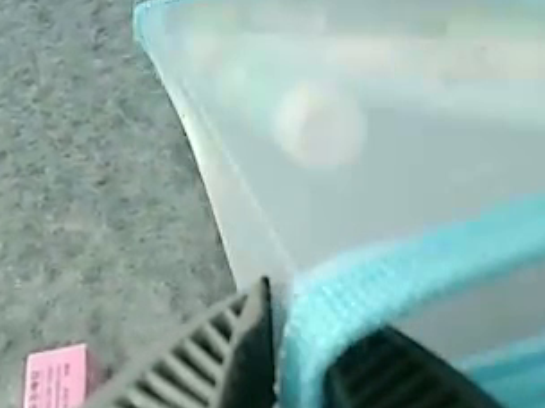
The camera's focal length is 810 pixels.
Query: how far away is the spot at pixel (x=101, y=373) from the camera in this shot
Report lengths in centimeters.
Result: 21.2 cm
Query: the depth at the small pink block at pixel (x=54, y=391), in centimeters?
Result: 20.4 cm
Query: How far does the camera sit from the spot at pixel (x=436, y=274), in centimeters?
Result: 10.9 cm
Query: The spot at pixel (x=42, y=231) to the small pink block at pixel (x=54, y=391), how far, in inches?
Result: 2.3 in
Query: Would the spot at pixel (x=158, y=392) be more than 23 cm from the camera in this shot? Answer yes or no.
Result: no
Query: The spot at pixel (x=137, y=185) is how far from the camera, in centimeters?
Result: 24.8 cm
